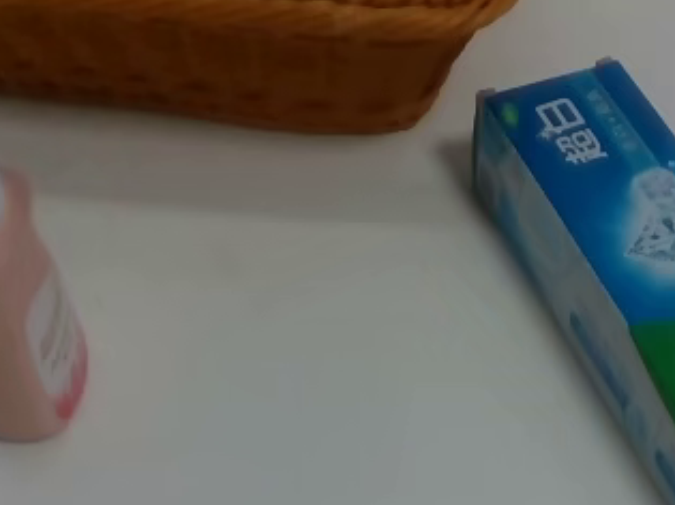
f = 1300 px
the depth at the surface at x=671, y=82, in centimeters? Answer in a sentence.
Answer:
The surface at x=671, y=82 sits 53.8 cm from the camera.
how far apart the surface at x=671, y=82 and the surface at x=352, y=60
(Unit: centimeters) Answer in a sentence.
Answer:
The 3D distance between the surface at x=671, y=82 and the surface at x=352, y=60 comes to 15.0 cm.
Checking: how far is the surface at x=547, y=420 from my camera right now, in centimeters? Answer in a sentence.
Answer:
The surface at x=547, y=420 is at a depth of 43.5 cm.
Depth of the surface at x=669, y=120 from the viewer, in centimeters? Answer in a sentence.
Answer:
The surface at x=669, y=120 sits 52.4 cm from the camera.
